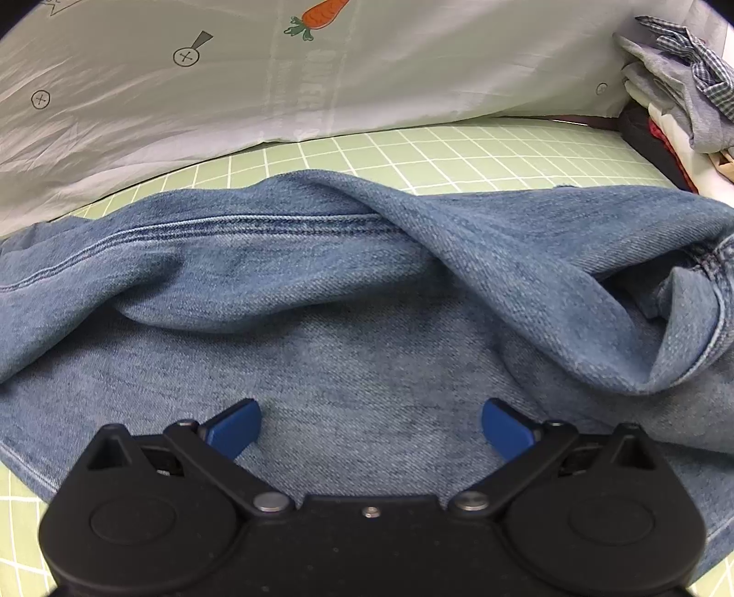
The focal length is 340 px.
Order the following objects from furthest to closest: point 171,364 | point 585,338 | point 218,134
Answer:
point 218,134, point 171,364, point 585,338

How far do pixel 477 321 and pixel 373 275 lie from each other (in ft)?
0.158

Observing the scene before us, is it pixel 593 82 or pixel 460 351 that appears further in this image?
pixel 593 82

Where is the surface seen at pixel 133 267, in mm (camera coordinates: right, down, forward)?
(-114, -24, 130)

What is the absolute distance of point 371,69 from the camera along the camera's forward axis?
0.296m

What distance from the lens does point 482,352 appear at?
5.42 inches

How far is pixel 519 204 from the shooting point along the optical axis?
0.161 meters

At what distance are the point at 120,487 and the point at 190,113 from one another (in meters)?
0.371

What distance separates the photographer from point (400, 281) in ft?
0.446

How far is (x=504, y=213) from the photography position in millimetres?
161

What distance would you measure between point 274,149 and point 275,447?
306 mm

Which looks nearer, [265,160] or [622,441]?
[622,441]

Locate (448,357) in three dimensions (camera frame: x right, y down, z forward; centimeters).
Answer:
(3.1, 1.7, 13.9)

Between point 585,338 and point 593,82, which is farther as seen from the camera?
point 593,82

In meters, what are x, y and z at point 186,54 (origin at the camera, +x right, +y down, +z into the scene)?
(-0.183, -0.256, 0.219)

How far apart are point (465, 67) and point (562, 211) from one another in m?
0.281

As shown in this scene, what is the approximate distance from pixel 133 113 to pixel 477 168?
368 millimetres

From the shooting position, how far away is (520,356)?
12.6cm

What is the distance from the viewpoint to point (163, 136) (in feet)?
0.935

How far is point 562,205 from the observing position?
0.153 meters

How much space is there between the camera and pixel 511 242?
0.393 feet

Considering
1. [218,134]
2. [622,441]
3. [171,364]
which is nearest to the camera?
[622,441]

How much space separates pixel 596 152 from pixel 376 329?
459 millimetres
